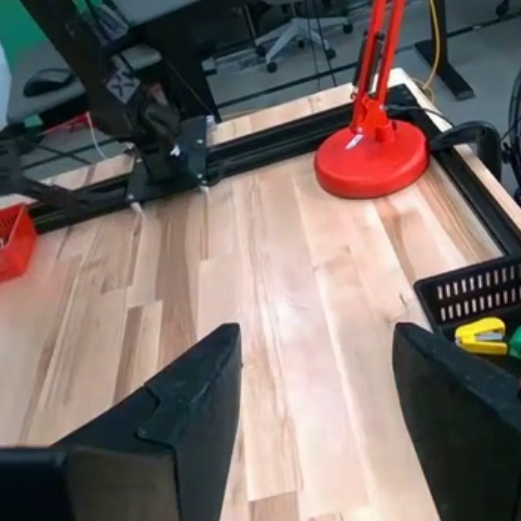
What is the depth value of the black basket at (517, 289)? [m]
=> 0.409 m
Which way should I jog the tool to line it up with the black basket at (517, 289), left or right?
=> right
